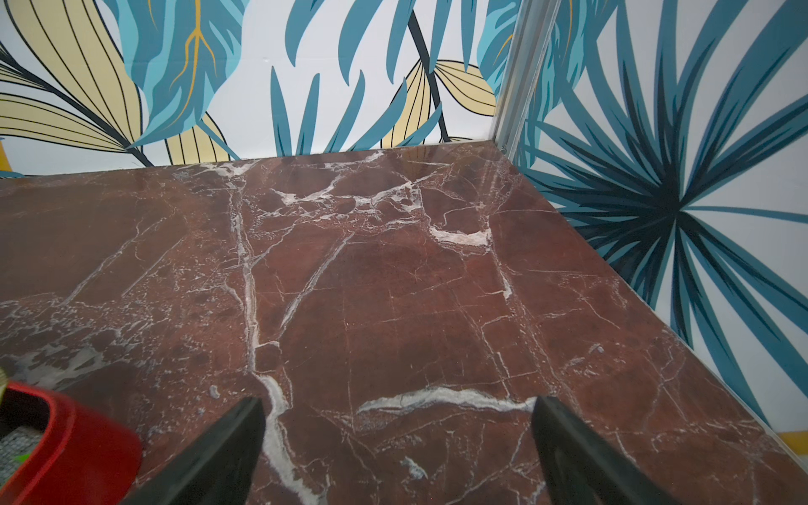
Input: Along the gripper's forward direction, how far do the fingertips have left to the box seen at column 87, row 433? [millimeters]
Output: Approximately 17 millimeters
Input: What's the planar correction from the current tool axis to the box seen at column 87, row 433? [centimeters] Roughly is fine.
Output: 14 centimeters to the left / 4 centimeters down
